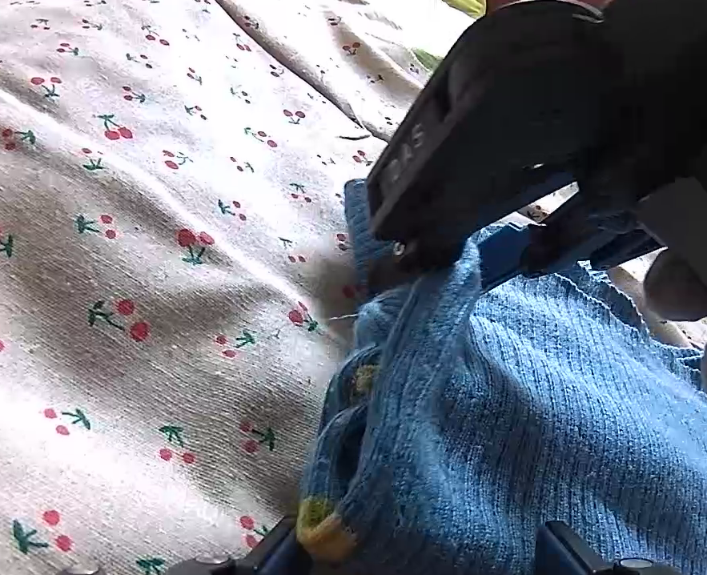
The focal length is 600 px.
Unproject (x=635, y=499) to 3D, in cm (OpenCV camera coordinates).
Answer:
(9.8, 7.2, 18.1)

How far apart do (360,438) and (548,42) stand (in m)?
0.099

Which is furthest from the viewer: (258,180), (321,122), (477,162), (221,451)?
(321,122)

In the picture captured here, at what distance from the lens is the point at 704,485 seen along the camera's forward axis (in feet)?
0.656

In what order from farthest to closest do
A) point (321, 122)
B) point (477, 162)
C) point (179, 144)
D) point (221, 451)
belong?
point (321, 122)
point (179, 144)
point (221, 451)
point (477, 162)

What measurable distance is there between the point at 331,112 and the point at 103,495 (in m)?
0.272

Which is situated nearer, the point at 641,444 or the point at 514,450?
the point at 514,450

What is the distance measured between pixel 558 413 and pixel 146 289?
5.45 inches

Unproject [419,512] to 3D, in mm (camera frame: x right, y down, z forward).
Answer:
(15, 53, 133)

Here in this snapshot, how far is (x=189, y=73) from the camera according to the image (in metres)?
0.269

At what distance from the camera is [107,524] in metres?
0.115

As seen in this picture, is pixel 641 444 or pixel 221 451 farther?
pixel 641 444

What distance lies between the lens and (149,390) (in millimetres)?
155

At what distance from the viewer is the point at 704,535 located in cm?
18.4

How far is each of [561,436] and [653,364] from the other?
0.136 meters

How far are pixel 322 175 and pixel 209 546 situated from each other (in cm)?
19.9

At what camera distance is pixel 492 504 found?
15.1 centimetres

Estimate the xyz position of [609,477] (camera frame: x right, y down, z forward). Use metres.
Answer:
(0.087, 0.063, 0.181)

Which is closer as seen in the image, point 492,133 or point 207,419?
point 492,133

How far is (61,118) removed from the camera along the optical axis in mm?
199

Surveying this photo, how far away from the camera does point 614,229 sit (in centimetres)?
18.1

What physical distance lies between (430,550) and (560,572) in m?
0.035

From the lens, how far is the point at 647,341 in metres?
0.301
